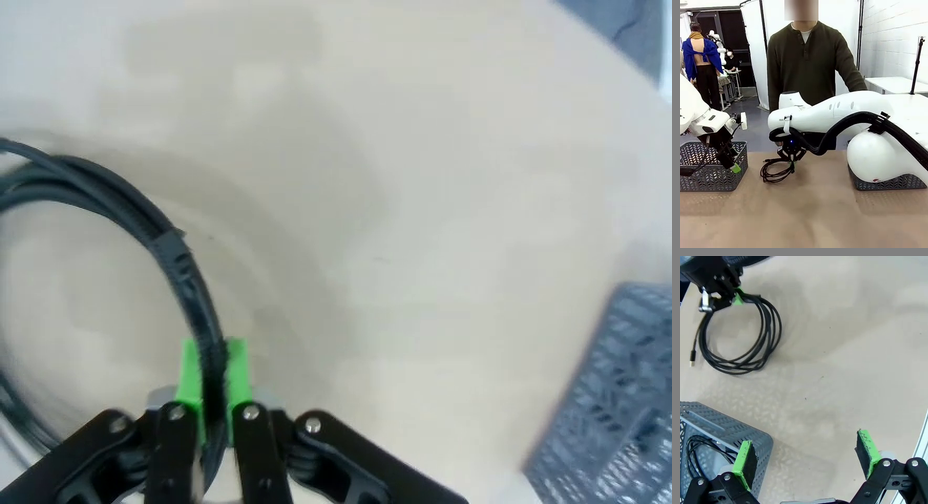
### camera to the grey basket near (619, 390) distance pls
20.6 centimeters

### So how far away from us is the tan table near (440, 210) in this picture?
17.1 centimeters

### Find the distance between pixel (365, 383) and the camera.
19.7 centimeters

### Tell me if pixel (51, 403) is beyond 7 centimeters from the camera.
yes

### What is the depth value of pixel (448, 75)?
15.0 centimeters

